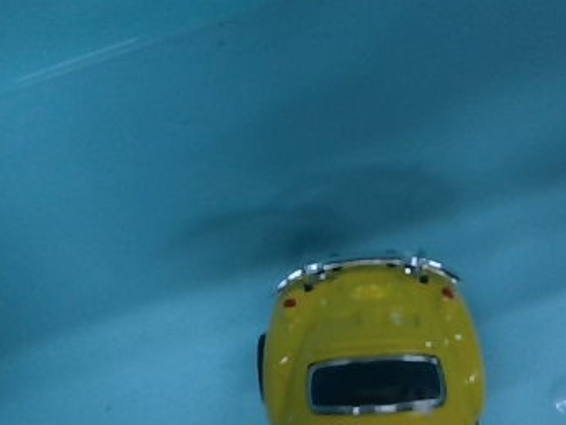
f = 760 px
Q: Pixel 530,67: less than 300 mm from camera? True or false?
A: True
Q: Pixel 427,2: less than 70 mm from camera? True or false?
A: False
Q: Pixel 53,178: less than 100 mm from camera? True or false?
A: False
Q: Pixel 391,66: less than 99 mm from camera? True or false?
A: False
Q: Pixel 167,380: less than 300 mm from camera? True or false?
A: True
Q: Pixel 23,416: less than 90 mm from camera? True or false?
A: False
